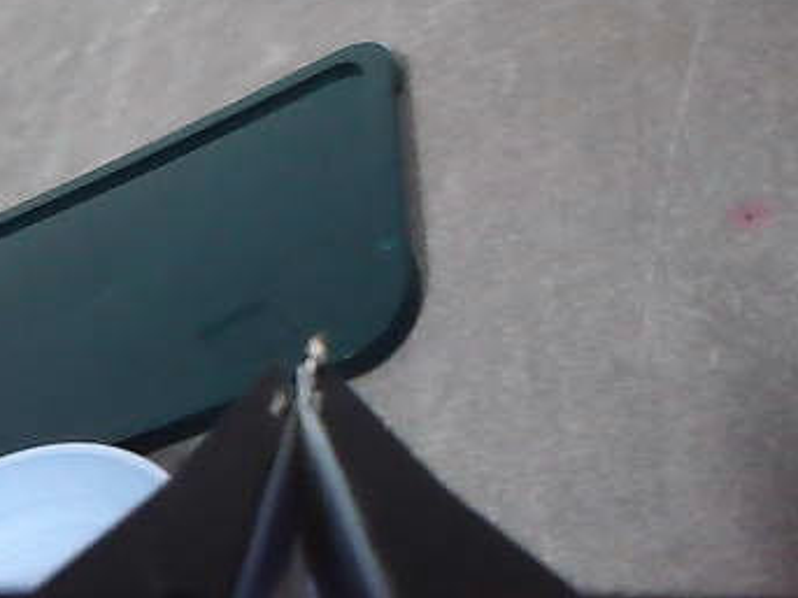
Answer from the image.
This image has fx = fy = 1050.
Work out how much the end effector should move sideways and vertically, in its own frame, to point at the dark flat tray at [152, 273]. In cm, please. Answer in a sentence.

The sideways and vertical offset from the gripper's axis to the dark flat tray at [152, 273] is 5.5 cm left and 10.0 cm down.

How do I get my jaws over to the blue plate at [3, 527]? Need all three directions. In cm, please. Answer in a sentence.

Shift 9.1 cm left, 14.2 cm down and 16.0 cm forward.

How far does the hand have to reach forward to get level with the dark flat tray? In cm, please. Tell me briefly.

25.0 cm ahead.

